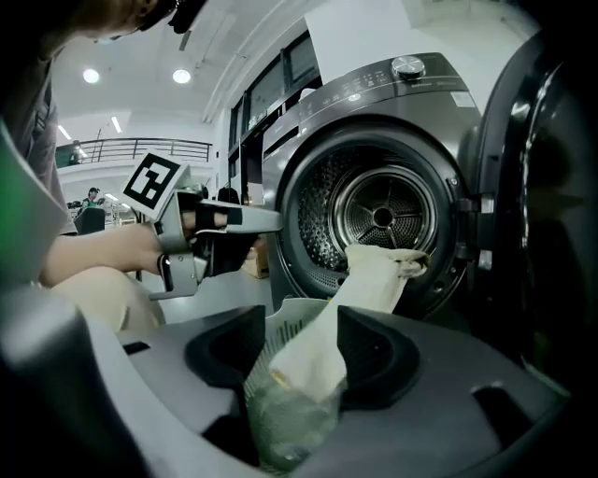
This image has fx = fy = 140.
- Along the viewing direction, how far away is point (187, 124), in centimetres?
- 349.0 cm
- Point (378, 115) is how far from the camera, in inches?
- 7.5 in
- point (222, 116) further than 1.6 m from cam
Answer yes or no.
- yes
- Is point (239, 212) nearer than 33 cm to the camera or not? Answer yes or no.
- yes
